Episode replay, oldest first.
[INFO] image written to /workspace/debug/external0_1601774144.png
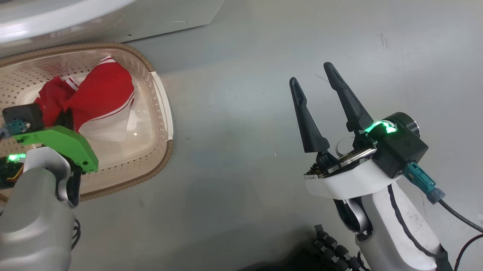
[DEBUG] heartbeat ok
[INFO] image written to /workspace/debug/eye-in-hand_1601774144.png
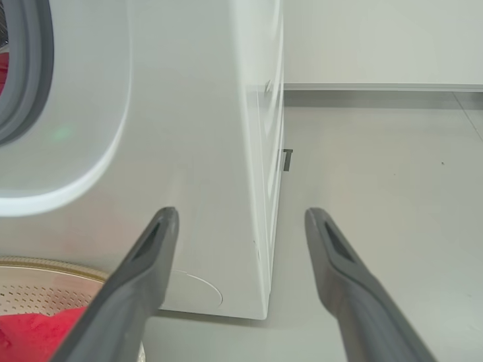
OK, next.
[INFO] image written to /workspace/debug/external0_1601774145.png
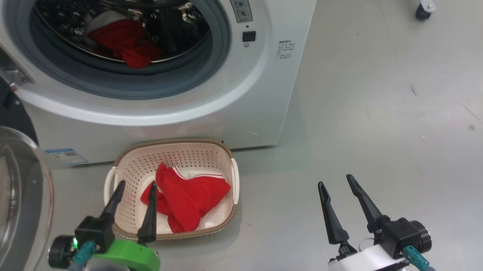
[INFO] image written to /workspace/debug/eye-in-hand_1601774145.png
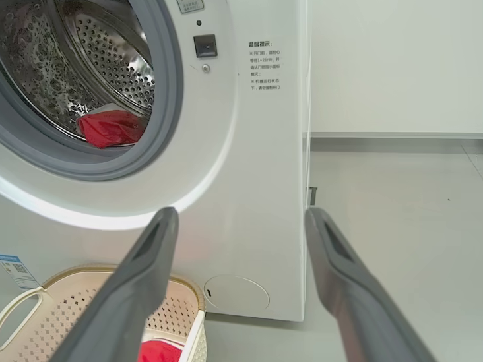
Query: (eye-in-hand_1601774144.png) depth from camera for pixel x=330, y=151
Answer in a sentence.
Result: The distance from the camera to pixel x=330, y=151 is 69.2 centimetres.
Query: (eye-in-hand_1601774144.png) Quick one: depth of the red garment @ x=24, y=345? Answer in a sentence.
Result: The camera is separated from the red garment @ x=24, y=345 by 32.0 centimetres.
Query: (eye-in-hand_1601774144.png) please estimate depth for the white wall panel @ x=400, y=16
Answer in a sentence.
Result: The z-distance from the camera to the white wall panel @ x=400, y=16 is 65.4 centimetres.
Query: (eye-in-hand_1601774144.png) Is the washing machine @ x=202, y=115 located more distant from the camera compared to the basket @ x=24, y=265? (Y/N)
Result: N
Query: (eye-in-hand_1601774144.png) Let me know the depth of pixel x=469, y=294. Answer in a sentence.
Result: As far as I can tell, pixel x=469, y=294 is 43.7 centimetres from the camera.
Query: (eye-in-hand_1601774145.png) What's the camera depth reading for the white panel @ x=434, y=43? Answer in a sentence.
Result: Relative to the camera, the white panel @ x=434, y=43 sits at a depth of 74.0 centimetres.
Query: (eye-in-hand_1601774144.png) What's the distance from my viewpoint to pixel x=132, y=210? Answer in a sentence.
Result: Measured from the camera, pixel x=132, y=210 is 28.6 centimetres away.
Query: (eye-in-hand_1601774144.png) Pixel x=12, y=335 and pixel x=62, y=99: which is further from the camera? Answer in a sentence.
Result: Comparing how far pixel x=12, y=335 and pixel x=62, y=99 are from the camera, the farther is pixel x=12, y=335.
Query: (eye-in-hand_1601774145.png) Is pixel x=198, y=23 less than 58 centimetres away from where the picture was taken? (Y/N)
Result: Y
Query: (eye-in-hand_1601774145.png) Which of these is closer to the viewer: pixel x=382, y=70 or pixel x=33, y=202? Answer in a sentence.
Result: Weighing pixel x=382, y=70 against pixel x=33, y=202 for camera distance, the nearer is pixel x=33, y=202.
